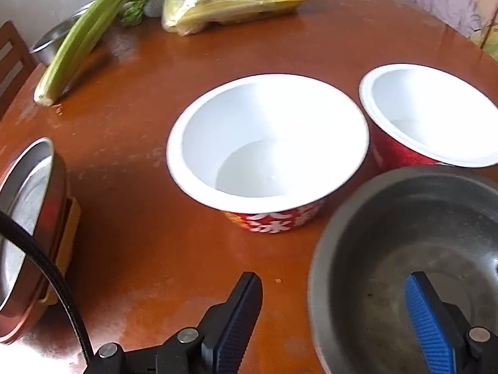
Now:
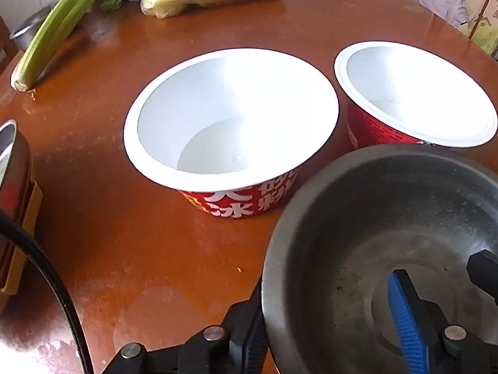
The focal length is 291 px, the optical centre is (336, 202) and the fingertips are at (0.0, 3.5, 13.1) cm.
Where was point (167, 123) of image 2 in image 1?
[204, 145]
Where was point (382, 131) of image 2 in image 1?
[406, 153]
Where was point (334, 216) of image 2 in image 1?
[366, 233]
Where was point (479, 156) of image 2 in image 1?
[494, 173]
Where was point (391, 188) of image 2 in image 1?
[414, 206]
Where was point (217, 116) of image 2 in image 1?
[250, 137]
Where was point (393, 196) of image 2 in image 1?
[415, 212]
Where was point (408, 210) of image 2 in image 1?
[428, 224]
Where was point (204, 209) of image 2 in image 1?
[244, 225]
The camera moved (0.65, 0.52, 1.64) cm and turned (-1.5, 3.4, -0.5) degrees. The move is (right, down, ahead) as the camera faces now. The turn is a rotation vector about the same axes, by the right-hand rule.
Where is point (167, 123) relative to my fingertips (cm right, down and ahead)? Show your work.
In image 1: (204, 145)
Lens distortion: too large to triangulate
Depth ≈ 14.0 cm
Right of the camera ≈ -9.5 cm
Down from the camera ≈ -4.4 cm
From the fingertips = (right, down, depth) − fingertips = (-9.5, -4.4, 14.0) − (0.0, 3.5, 13.1) = (-9.5, -7.9, 0.9) cm
If I closed now, would that point be between the fingertips? no
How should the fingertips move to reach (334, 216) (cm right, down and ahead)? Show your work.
In image 1: (366, 233)
Lens distortion: too large to triangulate
Depth ≈ 12.8 cm
Right of the camera = (x − centre x) × depth ÷ focal length = (334 − 336) × 12.8 ÷ 291 = -0.1 cm
Down from the camera = (y − centre y) × depth ÷ focal length = (216 − 202) × 12.8 ÷ 291 = 0.6 cm
From the fingertips = (right, down, depth) − fingertips = (-0.1, 0.6, 12.8) − (0.0, 3.5, 13.1) = (-0.1, -2.9, -0.3) cm
If I closed now, would that point be between the fingertips? no
